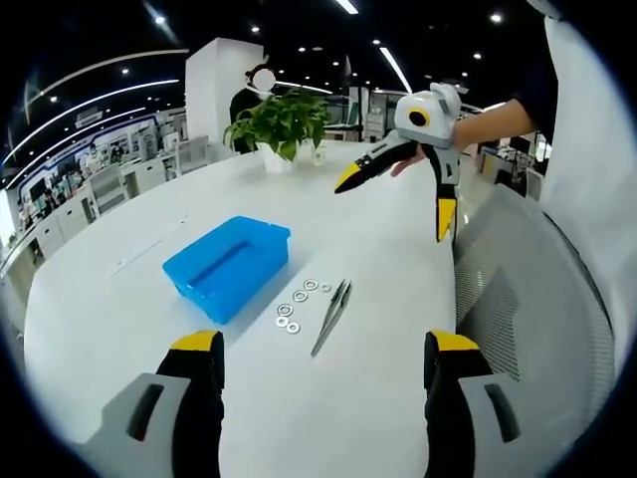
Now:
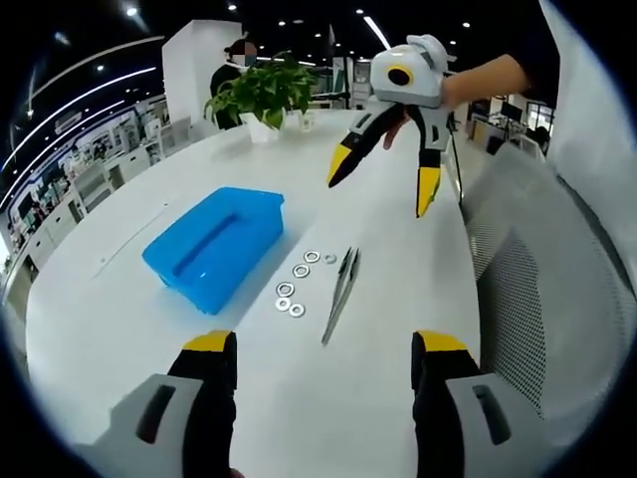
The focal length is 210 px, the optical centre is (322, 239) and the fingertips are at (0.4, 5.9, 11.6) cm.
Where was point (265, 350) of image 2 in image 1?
[263, 358]
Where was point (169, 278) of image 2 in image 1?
[185, 288]
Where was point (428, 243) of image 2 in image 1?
[419, 278]
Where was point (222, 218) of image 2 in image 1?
[235, 243]
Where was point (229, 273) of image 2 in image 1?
[239, 291]
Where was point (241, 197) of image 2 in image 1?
[253, 227]
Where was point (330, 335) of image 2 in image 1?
[319, 349]
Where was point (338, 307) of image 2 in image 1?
[328, 328]
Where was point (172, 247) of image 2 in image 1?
[190, 263]
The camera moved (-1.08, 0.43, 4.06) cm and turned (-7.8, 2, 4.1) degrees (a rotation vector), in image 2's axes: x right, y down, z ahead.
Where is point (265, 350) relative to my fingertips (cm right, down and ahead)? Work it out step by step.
In image 1: (263, 358)
Lens distortion: too large to triangulate
Estimated depth ≈ 16.1 cm
Right of the camera ≈ -5.0 cm
Down from the camera ≈ 9.7 cm
Offset = (right, down, depth) - fingertips = (-5.0, 9.7, 16.1) - (0.4, 5.9, 11.6) = (-5.4, 3.8, 4.5) cm
Between the fingers? no
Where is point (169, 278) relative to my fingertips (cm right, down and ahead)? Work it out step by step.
In image 1: (185, 288)
Lens distortion: too large to triangulate
Estimated depth ≈ 15.8 cm
Right of the camera ≈ -14.5 cm
Down from the camera ≈ 3.7 cm
Offset = (right, down, depth) - fingertips = (-14.5, 3.7, 15.8) - (0.4, 5.9, 11.6) = (-14.9, -2.2, 4.2) cm
Between the fingers? no
